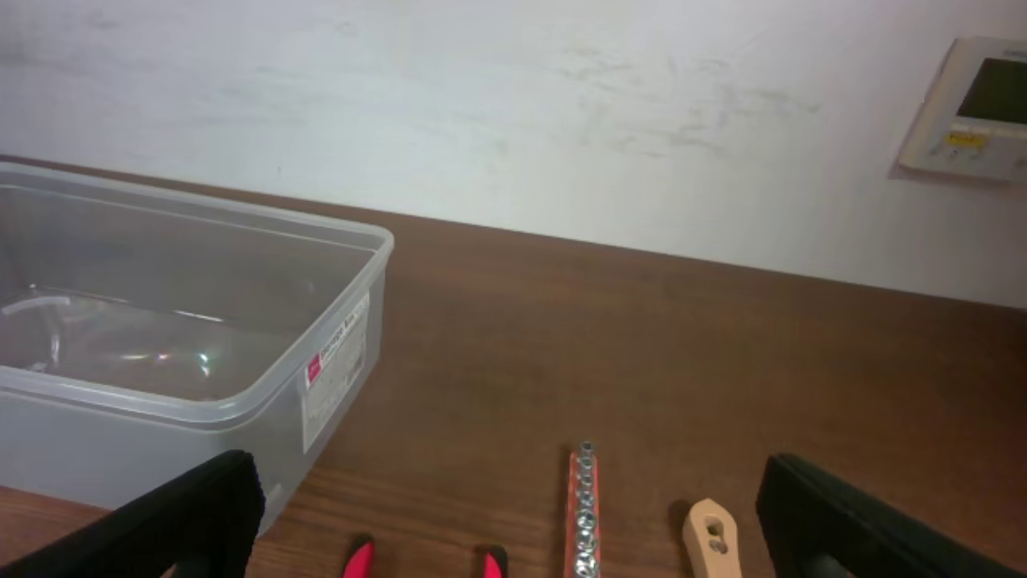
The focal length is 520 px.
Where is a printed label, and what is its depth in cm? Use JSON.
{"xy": [332, 368], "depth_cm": 27.8}
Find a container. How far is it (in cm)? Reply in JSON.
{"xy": [190, 304], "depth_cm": 40.4}
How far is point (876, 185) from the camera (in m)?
0.56
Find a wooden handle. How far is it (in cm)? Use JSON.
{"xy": [711, 529], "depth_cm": 28.2}
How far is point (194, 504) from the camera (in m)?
0.07
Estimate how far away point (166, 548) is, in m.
0.07
